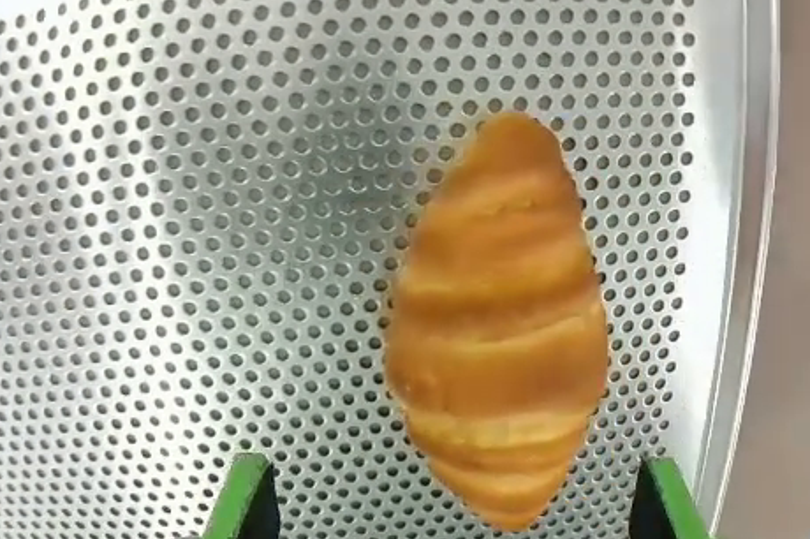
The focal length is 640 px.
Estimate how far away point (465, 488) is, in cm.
20.5
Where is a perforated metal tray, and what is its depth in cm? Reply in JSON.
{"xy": [180, 111], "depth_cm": 17.9}
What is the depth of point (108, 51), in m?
0.167
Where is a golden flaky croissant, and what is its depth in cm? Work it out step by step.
Position in the image: (497, 340)
Edge pixels: (391, 321), (604, 321)
Apparent span = 604 - 391 = 213 px
Real span ~ 6.3 cm
Depth = focal length * real span / apparent span = 640 * 6.3 / 213 = 18.9 cm
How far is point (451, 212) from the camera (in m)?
0.180
